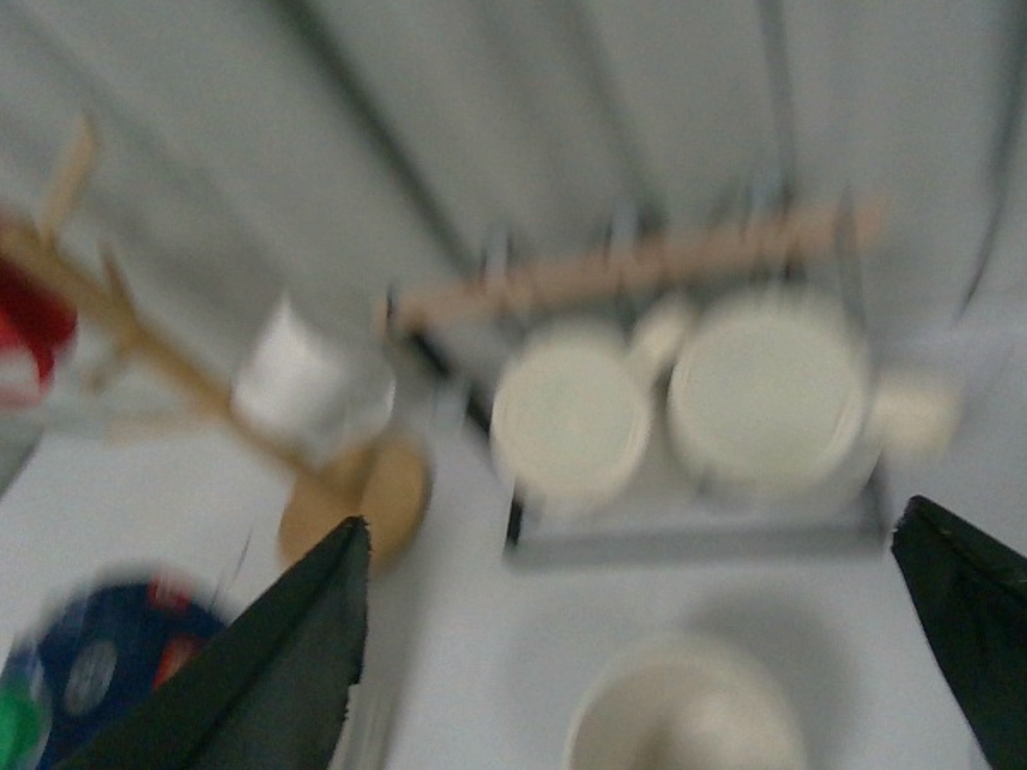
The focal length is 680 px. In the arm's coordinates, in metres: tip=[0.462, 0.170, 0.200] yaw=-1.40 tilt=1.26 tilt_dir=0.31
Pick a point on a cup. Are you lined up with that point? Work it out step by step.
Cup: at (687, 710)
Spot straight below the gripper: below the picture
Offset right in the picture ≈ -0.043 m
Offset up in the picture ≈ 0.031 m
Picture right, in the arm's axes = (cos(yaw), sin(yaw)) = (cos(-1.40), sin(-1.40)) = (0.170, -0.985)
Picture up, in the arm's axes = (-sin(yaw), cos(yaw)) = (0.985, 0.170)
Move = offset right × picture right + offset up × picture up = -0.043 × (0.170, -0.985) + 0.031 × (0.985, 0.170) = (0.023, 0.048) m
Target = tip + move = (0.462, 0.170) + (0.023, 0.048) = (0.485, 0.218) m
Length of the move = √(0.023² + 0.048²) = 0.053 m
Lined up (within 0.02 m)? 0.053 ≥ 0.02, so no
